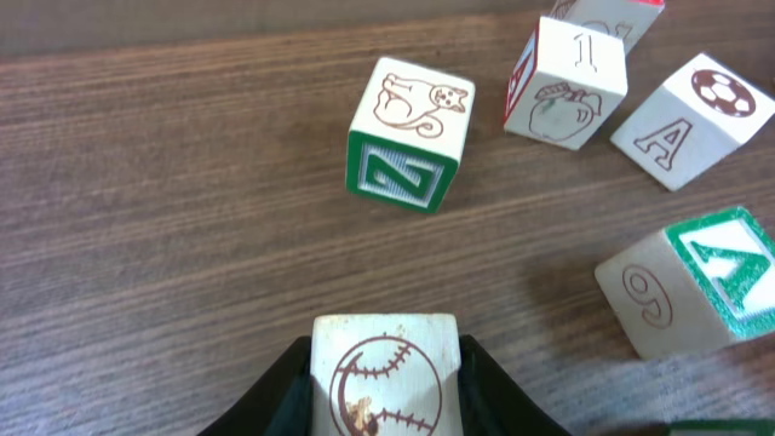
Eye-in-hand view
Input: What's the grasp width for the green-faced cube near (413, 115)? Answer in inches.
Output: 1 in.
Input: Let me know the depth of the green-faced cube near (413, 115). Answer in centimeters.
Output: 11 cm.
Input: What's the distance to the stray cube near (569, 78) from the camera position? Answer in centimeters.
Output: 12 cm.
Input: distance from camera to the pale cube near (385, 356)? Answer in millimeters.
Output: 82 mm.
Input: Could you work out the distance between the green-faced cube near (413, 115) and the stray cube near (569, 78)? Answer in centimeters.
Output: 6 cm.
